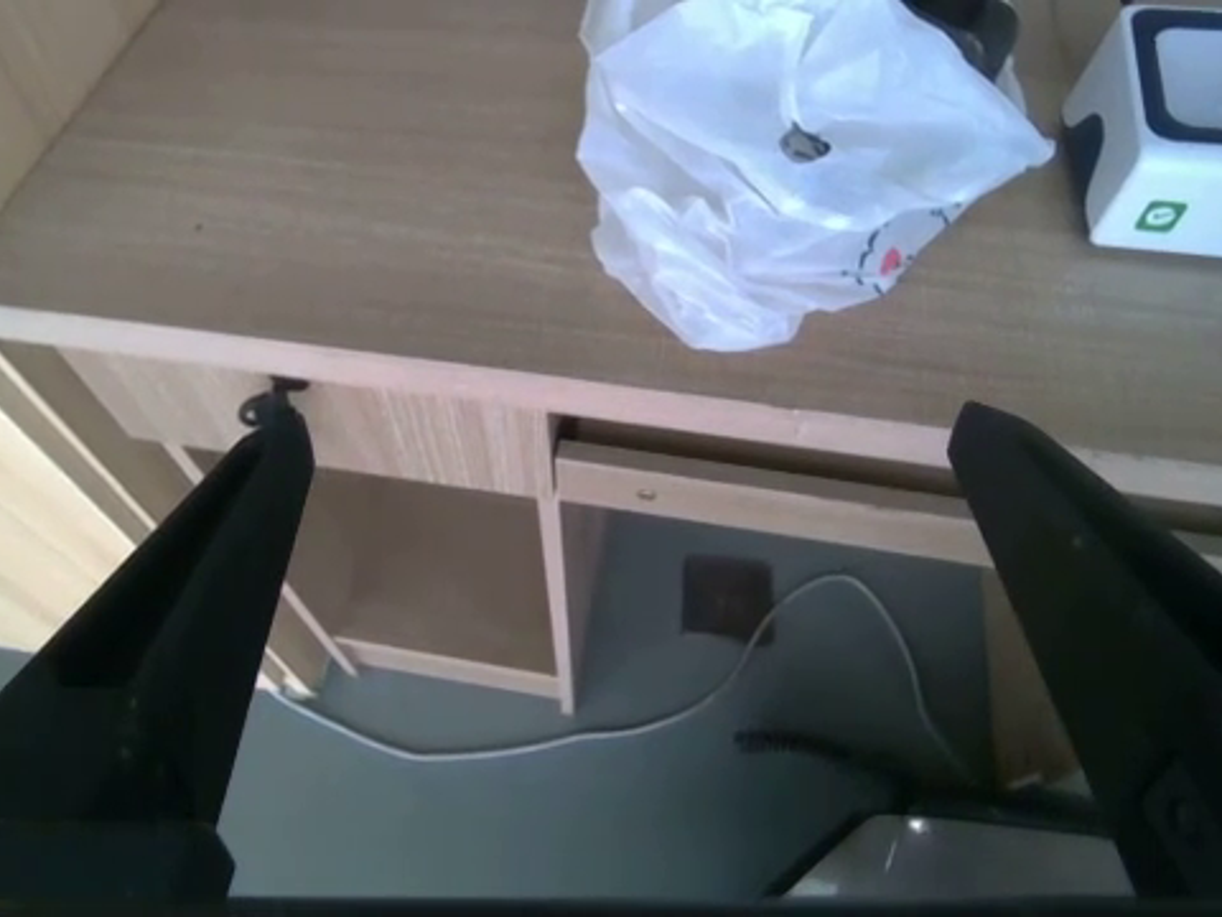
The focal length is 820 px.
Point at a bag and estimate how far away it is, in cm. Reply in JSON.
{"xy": [800, 131], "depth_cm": 33.6}
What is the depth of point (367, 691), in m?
1.038
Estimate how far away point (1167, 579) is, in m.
0.089
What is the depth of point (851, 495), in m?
0.468
